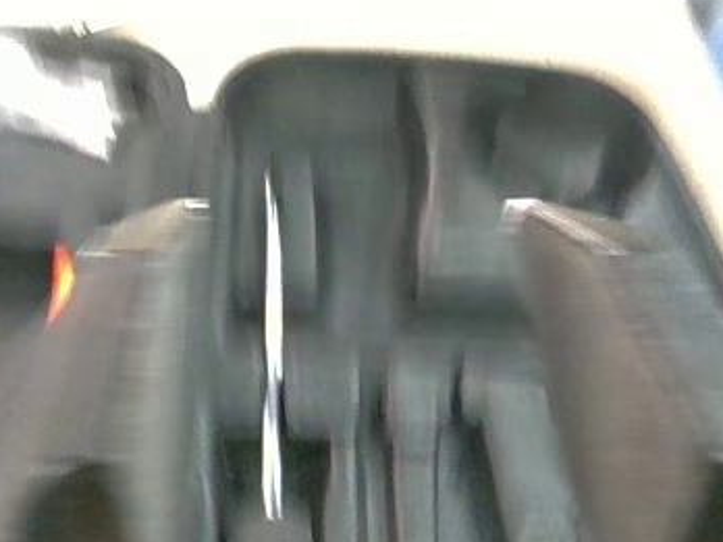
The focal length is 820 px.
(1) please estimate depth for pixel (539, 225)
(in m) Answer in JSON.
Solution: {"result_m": 0.090}
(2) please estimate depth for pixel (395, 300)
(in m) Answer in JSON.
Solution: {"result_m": 0.191}
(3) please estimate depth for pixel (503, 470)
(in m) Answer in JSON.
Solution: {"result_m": 0.173}
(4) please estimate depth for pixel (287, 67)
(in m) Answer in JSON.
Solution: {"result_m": 0.221}
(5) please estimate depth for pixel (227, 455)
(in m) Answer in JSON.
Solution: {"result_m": 0.166}
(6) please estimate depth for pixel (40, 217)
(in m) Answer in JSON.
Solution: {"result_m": 0.186}
